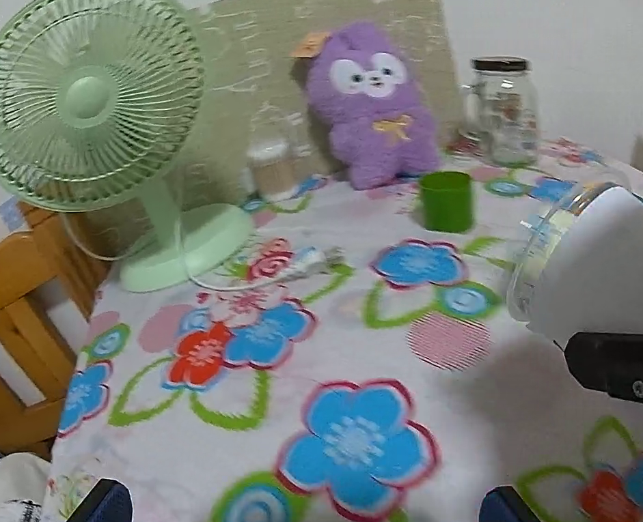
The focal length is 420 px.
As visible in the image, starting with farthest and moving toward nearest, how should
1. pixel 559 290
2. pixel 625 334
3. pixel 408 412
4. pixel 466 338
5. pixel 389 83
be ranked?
pixel 389 83
pixel 466 338
pixel 408 412
pixel 559 290
pixel 625 334

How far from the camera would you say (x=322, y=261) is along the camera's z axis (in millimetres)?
361

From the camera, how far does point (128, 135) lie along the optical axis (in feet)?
1.049

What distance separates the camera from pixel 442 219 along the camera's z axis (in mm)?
375

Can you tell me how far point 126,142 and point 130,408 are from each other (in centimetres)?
21.8

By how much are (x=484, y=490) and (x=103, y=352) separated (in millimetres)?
334

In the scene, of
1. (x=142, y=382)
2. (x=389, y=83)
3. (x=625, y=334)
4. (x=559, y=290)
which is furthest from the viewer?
(x=389, y=83)

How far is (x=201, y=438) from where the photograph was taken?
23.4 cm

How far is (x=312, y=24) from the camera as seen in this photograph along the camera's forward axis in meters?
0.503

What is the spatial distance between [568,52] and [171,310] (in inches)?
29.73

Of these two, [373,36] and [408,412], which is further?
[373,36]

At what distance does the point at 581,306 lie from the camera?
11.8cm

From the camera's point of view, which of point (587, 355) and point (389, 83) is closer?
point (587, 355)

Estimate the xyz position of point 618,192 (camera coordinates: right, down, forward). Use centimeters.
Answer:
(10.4, -3.1, 12.1)

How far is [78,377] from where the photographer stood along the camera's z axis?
0.324 metres

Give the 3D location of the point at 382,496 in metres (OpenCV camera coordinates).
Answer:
(0.031, 0.111, 0.177)

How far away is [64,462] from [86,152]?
0.813 feet

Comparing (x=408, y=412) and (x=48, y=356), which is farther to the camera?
(x=48, y=356)

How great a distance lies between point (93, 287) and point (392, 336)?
438 millimetres

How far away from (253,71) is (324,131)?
12.9cm

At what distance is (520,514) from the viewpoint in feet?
0.262

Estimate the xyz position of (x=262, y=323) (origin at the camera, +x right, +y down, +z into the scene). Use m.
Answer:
(-0.046, 0.049, 0.323)

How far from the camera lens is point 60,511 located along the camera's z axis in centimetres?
19.9
